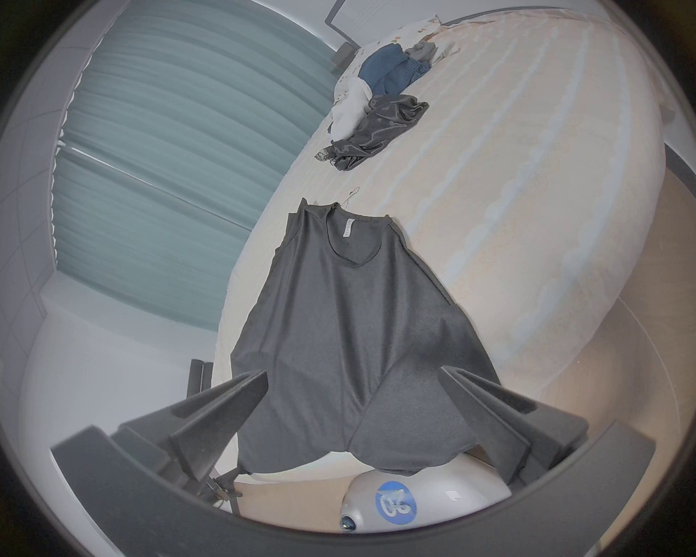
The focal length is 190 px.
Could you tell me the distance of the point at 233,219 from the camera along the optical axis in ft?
4.931

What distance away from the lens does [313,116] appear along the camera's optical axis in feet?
3.977

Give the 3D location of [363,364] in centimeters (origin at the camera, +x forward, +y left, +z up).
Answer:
(18.7, -1.7, -9.1)

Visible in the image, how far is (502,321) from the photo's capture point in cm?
11.1

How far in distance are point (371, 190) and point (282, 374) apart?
349mm

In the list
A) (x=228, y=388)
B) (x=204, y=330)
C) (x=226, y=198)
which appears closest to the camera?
(x=228, y=388)

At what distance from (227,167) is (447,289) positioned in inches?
68.41

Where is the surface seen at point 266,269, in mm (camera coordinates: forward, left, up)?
(599, 269, 30)

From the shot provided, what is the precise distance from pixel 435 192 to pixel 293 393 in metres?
0.338

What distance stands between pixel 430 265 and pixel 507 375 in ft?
0.375

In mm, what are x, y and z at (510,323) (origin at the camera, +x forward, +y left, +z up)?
(106, -116, -32)

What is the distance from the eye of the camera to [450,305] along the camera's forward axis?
0.470 feet

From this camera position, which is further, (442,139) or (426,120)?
(426,120)

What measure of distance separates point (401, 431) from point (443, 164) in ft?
0.951

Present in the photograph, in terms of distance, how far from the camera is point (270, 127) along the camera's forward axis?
3.785 ft

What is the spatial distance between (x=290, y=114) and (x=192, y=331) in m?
2.701

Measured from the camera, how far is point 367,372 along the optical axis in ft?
0.592

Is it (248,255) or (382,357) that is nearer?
(382,357)

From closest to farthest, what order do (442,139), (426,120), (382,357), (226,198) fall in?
(382,357), (442,139), (426,120), (226,198)

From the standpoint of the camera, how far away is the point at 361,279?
236mm

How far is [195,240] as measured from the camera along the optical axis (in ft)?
4.815

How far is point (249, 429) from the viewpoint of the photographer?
327 millimetres

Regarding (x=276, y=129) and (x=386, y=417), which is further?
(x=276, y=129)
